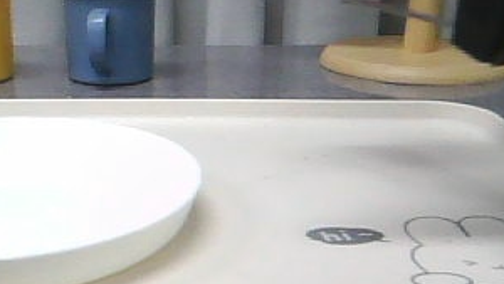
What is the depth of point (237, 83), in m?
0.784
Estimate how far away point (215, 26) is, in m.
0.769
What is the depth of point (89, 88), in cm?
61.6
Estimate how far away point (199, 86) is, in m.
0.849
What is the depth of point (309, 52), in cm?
78.3
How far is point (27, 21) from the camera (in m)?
0.767
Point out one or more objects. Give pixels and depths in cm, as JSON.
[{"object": "blue enamel mug", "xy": [110, 26], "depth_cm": 59.3}, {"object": "wooden mug tree stand", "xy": [422, 54], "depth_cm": 66.5}]
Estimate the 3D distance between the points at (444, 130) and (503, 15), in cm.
19.3
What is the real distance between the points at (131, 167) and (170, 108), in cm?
10.6
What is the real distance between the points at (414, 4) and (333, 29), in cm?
12.1
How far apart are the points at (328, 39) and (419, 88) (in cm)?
17.9
